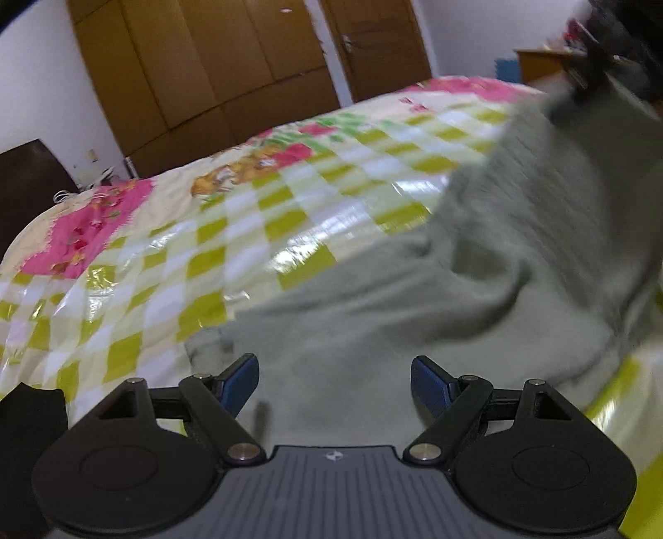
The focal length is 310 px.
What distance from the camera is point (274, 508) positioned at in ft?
0.145

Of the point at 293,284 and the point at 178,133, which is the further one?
the point at 178,133

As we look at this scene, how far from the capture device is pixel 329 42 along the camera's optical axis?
2129 millimetres

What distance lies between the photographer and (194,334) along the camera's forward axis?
9.46 inches

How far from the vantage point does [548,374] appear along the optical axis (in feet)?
0.430

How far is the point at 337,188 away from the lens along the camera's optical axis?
427 millimetres

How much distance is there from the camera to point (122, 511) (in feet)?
0.113

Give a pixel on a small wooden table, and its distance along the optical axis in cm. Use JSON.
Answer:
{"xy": [543, 62], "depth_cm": 98.3}

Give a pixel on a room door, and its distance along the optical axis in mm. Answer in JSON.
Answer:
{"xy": [373, 45], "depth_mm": 2221}

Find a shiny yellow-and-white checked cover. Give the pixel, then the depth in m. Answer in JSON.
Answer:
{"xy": [174, 265], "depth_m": 0.396}

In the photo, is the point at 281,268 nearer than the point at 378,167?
Yes

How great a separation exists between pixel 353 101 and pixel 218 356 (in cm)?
290.7

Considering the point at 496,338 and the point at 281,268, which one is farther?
the point at 281,268

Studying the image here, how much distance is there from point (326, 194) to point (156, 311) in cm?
27.3

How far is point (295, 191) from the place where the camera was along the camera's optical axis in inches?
18.31

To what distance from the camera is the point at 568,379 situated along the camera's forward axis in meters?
0.127

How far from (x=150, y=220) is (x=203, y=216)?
0.885 feet

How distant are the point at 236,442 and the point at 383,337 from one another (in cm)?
12.6

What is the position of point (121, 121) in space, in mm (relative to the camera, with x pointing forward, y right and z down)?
(1642, -1590, -1238)

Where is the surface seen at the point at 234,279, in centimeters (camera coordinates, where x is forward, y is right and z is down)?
(30.7, -10.3, -0.9)
